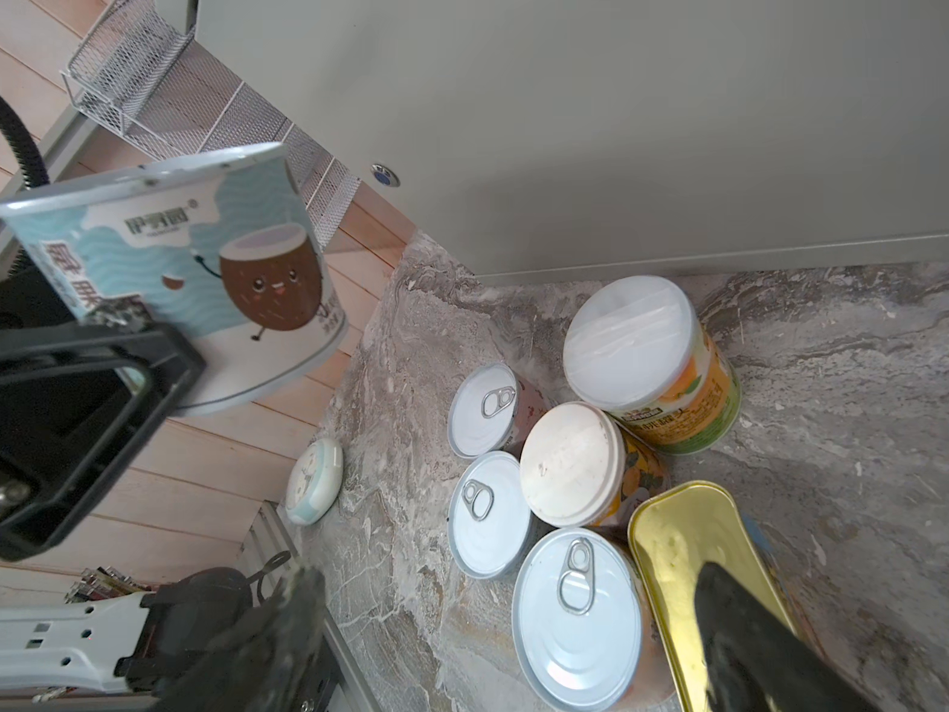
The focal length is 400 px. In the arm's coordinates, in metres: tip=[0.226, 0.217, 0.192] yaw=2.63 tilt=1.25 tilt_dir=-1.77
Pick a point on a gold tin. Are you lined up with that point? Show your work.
Gold tin: at (688, 530)
Where the gripper would land if it went straight down: (743, 639)
Offset right in the picture: about 0.003 m
Offset up in the picture: about 0.038 m
Picture right, in the arm's axes = (cos(yaw), sin(yaw)) = (cos(2.63), sin(2.63)) = (-0.872, 0.490)
Picture up, in the arm's axes = (-sin(yaw), cos(yaw)) = (-0.490, -0.872)
Move = offset right * picture right + offset up * picture up = 0.003 * (-0.872, 0.490) + 0.038 * (-0.490, -0.872) = (-0.021, -0.032) m
New position = tip + move = (0.226, 0.217) + (-0.021, -0.032) = (0.205, 0.185) m
Distance to move = sqrt((-0.021)^2 + (-0.032)^2) = 0.038 m
Lined up (within 0.02 m)? 0.038 >= 0.02, so no
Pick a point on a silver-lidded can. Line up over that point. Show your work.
Silver-lidded can: at (499, 406)
Where the gripper would land if it went straight down: (743, 639)
Offset right in the picture: about -0.106 m
Offset up in the picture: about 0.140 m
Picture right, in the arm's axes = (cos(yaw), sin(yaw)) = (cos(2.63), sin(2.63)) = (-0.872, 0.490)
Picture up, in the arm's axes = (-sin(yaw), cos(yaw)) = (-0.490, -0.872)
Move = offset right * picture right + offset up * picture up = -0.106 * (-0.872, 0.490) + 0.140 * (-0.490, -0.872) = (0.024, -0.174) m
New position = tip + move = (0.226, 0.217) + (0.024, -0.174) = (0.250, 0.043) m
Distance to move = sqrt(0.024^2 + (-0.174)^2) = 0.176 m
Already lined up (within 0.02 m)? 0.176 >= 0.02, so no
